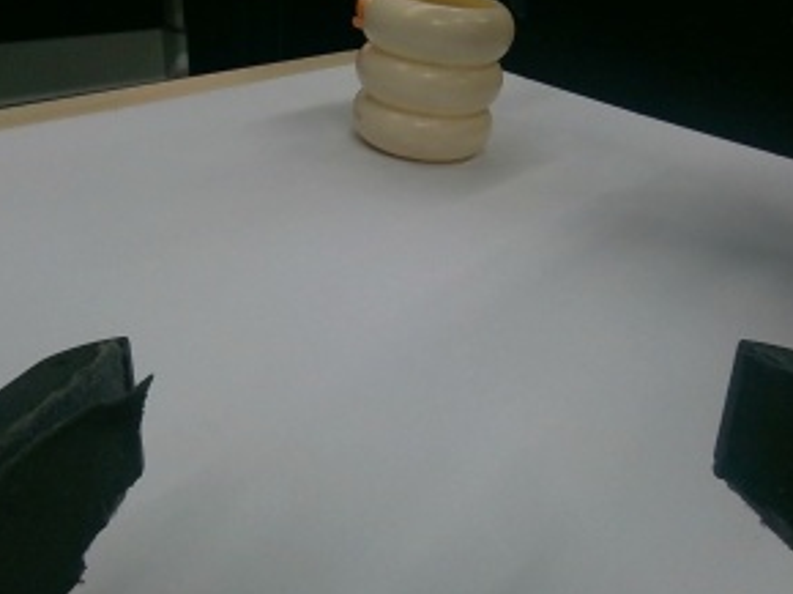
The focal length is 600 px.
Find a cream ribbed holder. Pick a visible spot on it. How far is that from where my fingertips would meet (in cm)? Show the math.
Where the fingertips would meet: pixel (425, 360), depth ≈ 11.4 cm
Cream ribbed holder: pixel (441, 34), depth ≈ 35.9 cm
Ahead = object depth − fingertip depth = 35.9 − 11.4 = 24.5 cm
Right of the fingertips ≈ 3.1 cm
Down from the fingertips ≈ -18.1 cm
Distance = √(ahead² + right² + down²) = √(24.5² + 3.1² + (-18.1)²) = 30.6 cm
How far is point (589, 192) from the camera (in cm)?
40.6
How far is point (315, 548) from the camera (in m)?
0.18
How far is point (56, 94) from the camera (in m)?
1.61
